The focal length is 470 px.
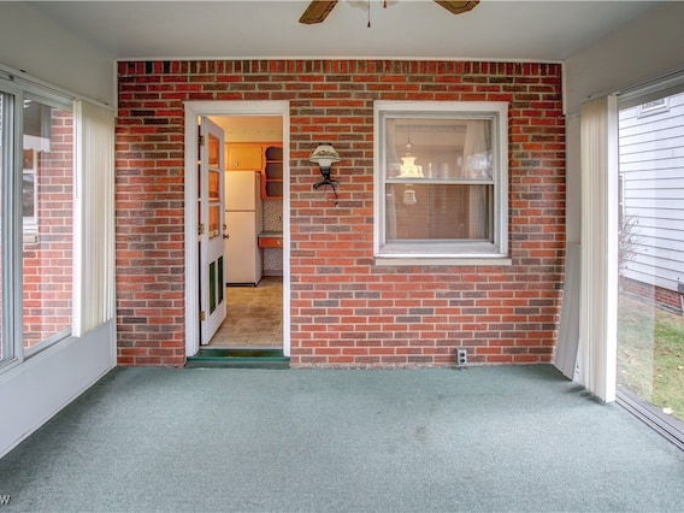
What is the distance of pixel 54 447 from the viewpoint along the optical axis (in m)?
2.51

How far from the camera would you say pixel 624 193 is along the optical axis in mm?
3167

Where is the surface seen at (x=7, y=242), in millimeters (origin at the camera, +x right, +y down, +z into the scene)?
(-1919, -79, 2627)

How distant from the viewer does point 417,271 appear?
382 cm

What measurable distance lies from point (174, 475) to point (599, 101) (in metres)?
3.42

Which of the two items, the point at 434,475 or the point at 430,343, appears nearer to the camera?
the point at 434,475

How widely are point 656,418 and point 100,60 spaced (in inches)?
177

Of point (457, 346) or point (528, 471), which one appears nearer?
point (528, 471)

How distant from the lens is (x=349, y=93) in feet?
12.2

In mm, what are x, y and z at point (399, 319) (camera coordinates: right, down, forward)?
(465, 517, 3833)

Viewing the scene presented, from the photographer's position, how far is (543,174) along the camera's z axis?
383cm

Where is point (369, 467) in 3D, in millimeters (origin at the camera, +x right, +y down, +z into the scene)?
(136, 1070, 2370)

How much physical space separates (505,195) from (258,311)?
3.02 m

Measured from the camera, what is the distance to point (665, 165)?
2856mm

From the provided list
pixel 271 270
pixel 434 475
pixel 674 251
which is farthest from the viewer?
pixel 271 270

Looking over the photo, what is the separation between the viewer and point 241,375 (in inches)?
144

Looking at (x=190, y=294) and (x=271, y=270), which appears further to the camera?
(x=271, y=270)

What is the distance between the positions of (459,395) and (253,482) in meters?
1.64

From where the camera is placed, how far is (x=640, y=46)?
2937 mm

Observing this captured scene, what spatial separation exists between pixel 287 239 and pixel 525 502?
246cm

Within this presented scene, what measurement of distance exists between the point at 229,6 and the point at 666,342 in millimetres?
3336

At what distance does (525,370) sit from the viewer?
3776mm

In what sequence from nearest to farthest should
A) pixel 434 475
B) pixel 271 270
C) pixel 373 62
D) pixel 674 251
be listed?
pixel 434 475, pixel 674 251, pixel 373 62, pixel 271 270
